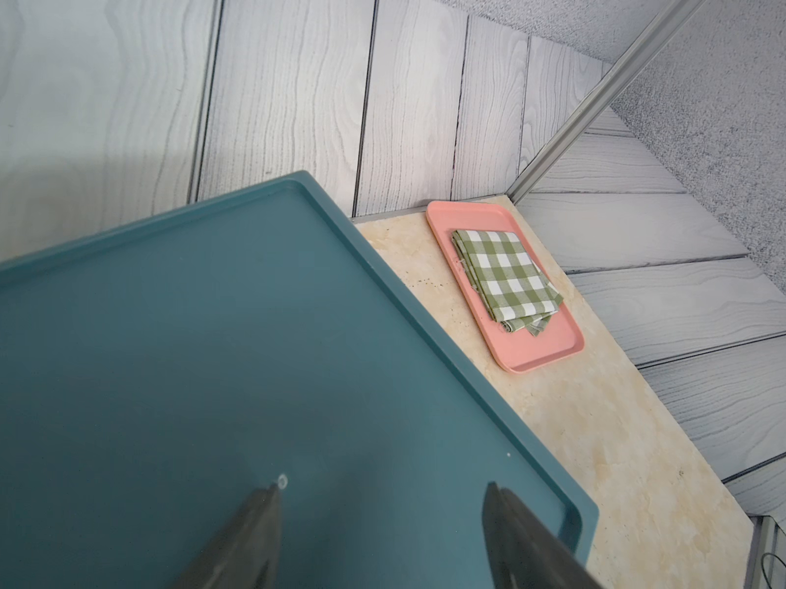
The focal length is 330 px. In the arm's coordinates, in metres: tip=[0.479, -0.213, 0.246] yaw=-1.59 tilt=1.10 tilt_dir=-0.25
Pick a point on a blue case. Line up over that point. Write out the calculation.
Blue case: at (209, 350)
Where the gripper would land: (355, 503)
Gap right in the image ≈ -0.054 m
Gap up in the image ≈ 0.041 m
Image right, in the arm's axes = (cos(yaw), sin(yaw)) = (cos(-1.59), sin(-1.59)) = (-0.019, -1.000)
Image up, in the arm's axes = (-sin(yaw), cos(yaw)) = (1.000, -0.019)
Move = gap right × image right + gap up × image up = -0.054 × (-0.019, -1.000) + 0.041 × (1.000, -0.019) = (0.042, 0.053) m
Target = tip + move = (0.479, -0.213) + (0.042, 0.053) = (0.521, -0.160) m
Length of the move = √(0.042² + 0.053²) = 0.068 m
Lined up already (within 0.02 m)? 0.068 ≥ 0.02, so no
